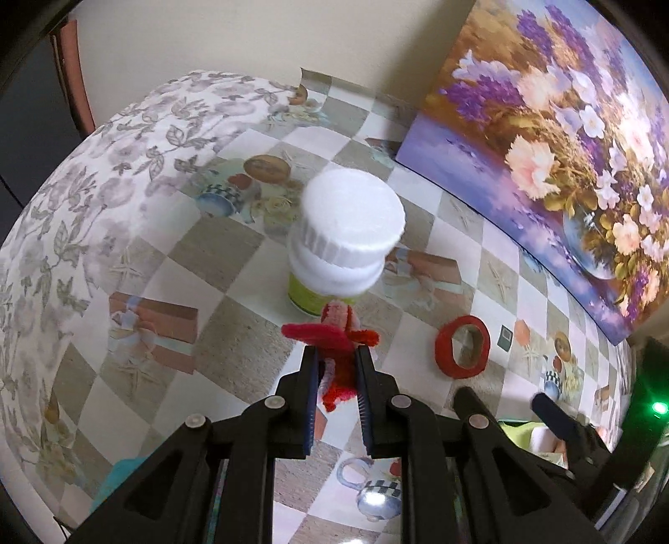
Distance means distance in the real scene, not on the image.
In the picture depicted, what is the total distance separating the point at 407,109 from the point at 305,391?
0.34 metres

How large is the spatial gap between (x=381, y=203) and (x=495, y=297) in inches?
7.90

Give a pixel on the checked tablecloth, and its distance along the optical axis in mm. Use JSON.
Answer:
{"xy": [234, 260], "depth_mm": 198}

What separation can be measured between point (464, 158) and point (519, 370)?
0.805ft

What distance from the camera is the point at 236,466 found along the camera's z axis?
48mm

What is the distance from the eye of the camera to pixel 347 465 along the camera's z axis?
0.15m

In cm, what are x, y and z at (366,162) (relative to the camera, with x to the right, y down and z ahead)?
(3.8, -14.7, 27.4)

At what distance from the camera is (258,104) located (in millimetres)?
292

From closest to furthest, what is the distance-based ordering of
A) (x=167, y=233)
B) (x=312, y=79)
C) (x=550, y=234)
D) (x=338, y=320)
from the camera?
1. (x=338, y=320)
2. (x=167, y=233)
3. (x=550, y=234)
4. (x=312, y=79)

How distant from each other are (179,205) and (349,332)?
20.4cm

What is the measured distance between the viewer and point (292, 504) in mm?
135

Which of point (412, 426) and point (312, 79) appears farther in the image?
point (312, 79)

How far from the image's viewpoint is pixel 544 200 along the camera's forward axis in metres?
0.23

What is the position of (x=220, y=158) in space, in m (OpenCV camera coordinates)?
(-0.125, -0.142, 0.237)

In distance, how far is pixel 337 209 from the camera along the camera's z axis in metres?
0.11

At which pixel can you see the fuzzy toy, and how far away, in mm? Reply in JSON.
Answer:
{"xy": [339, 356], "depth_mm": 117}

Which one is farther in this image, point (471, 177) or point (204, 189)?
point (471, 177)

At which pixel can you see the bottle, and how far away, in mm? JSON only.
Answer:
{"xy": [335, 247], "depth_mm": 105}

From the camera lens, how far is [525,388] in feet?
0.67

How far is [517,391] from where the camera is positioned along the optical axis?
0.20 meters
